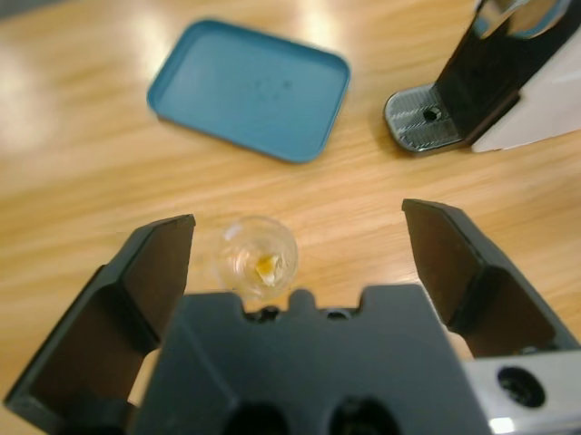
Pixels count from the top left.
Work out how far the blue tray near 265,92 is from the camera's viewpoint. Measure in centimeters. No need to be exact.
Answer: 36
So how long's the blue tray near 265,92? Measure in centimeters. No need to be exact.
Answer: 24
